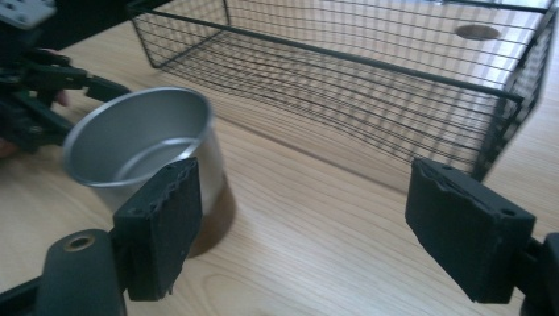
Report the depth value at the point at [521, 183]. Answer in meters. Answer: 0.198 meters
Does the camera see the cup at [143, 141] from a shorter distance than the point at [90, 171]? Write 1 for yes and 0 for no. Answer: 0
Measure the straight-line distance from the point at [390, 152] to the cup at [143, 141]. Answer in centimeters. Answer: 18.7 centimeters
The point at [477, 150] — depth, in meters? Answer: 0.219 meters
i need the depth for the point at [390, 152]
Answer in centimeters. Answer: 23.1 centimeters
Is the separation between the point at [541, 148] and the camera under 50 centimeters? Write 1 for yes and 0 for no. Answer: 1
